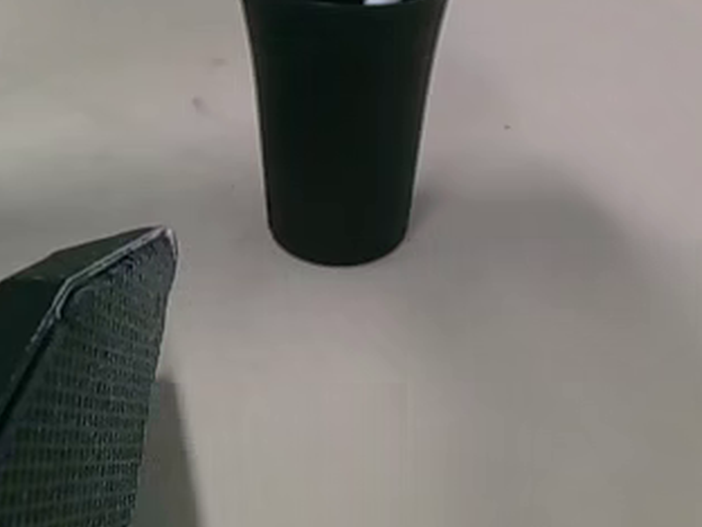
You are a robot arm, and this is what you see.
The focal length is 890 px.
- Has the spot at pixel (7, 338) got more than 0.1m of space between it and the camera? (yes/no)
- No
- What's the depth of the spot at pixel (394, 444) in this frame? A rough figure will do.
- Approx. 0.29m
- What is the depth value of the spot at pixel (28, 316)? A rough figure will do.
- Approx. 0.07m
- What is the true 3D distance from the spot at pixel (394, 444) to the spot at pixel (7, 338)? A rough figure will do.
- Approx. 0.23m
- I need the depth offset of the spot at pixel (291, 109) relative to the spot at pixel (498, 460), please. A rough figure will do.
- Approx. 0.04m
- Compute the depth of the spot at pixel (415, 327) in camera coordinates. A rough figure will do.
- Approx. 0.33m
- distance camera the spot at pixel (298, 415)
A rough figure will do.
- Approx. 0.30m
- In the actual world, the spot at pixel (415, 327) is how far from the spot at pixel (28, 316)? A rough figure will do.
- Approx. 0.26m
